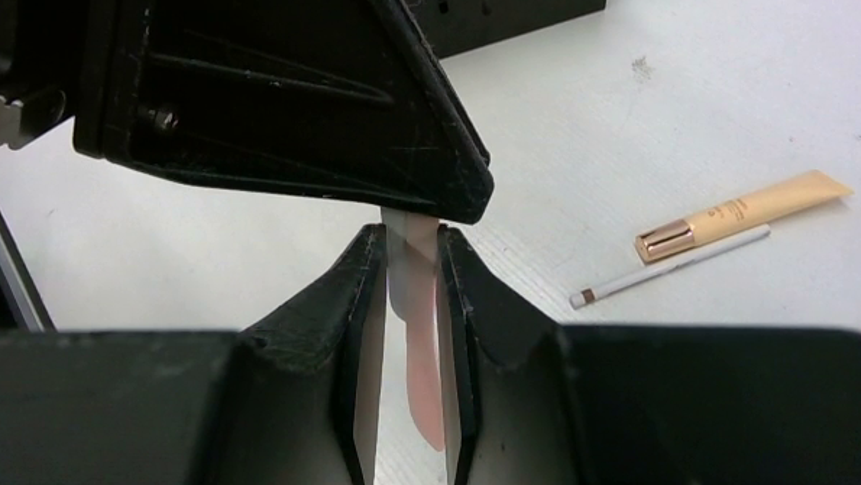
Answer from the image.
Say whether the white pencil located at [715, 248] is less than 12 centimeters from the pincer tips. no
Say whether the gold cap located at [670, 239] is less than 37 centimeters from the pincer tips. yes
